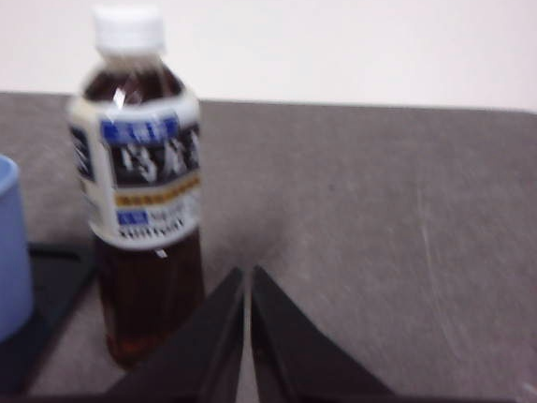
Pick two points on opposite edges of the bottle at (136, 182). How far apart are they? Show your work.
True size ≈ 5.6 cm
Endpoints: (83, 192), (199, 172)
Size in the image = √((199 - 83)² + (192 - 172)²) = 118 px
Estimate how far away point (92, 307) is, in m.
0.303
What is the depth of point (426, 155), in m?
0.537
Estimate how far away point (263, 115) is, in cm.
65.3
